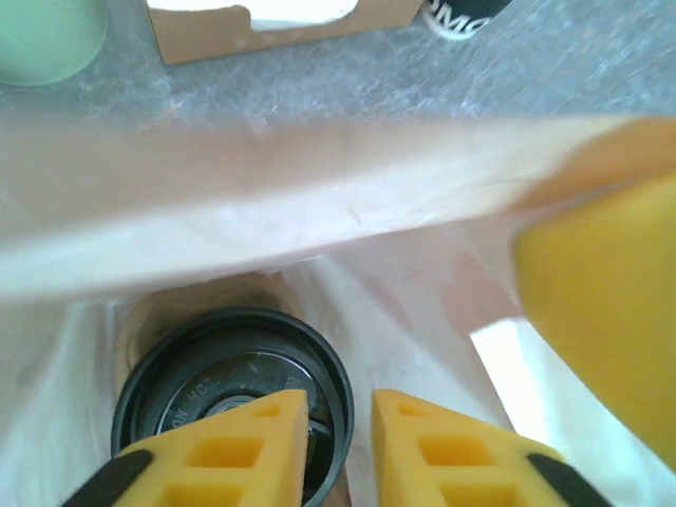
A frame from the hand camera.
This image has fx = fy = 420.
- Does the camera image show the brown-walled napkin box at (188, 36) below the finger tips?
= no
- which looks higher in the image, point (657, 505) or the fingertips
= the fingertips
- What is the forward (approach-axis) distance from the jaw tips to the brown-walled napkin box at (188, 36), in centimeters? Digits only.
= 24.4
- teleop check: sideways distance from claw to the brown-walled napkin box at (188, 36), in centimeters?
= left by 10.3
